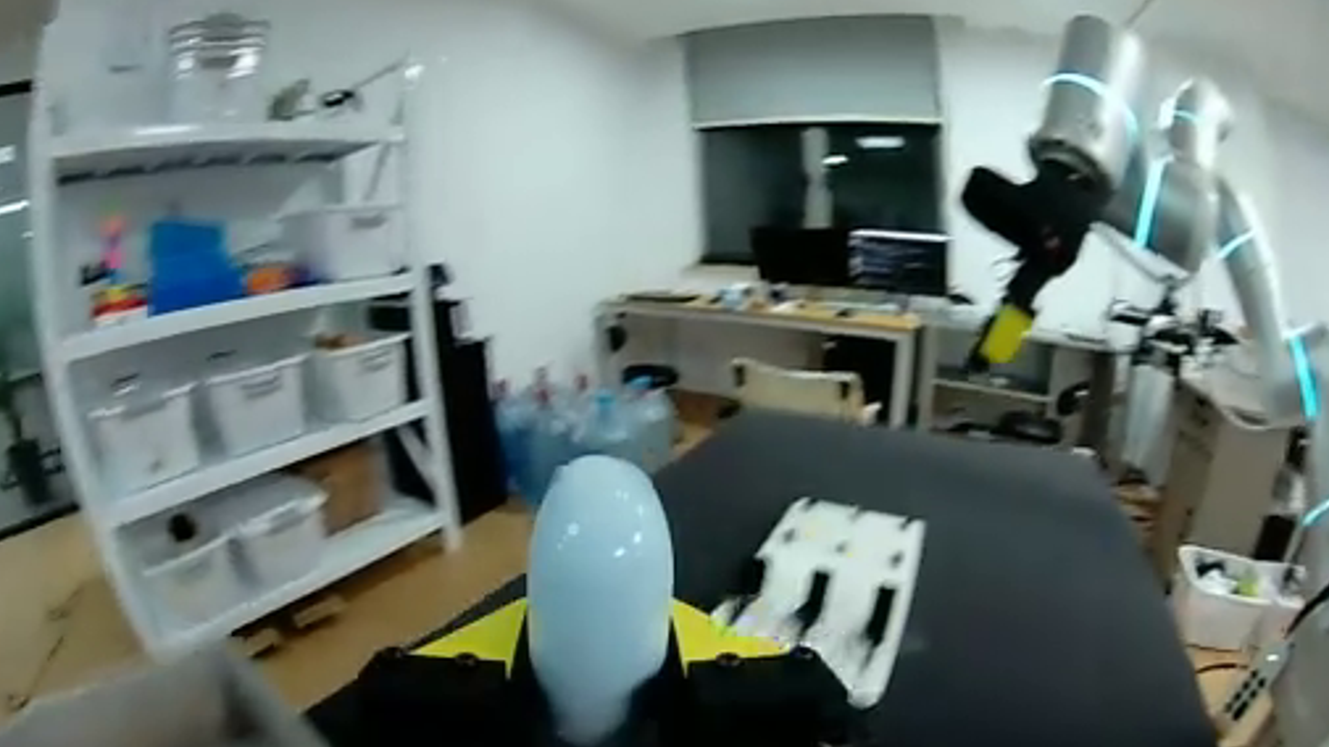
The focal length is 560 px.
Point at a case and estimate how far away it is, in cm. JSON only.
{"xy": [601, 556], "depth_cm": 8.7}
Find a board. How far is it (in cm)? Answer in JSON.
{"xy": [846, 566], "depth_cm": 48.4}
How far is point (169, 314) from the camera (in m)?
1.058
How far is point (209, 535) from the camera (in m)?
1.202
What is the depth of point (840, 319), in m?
2.231
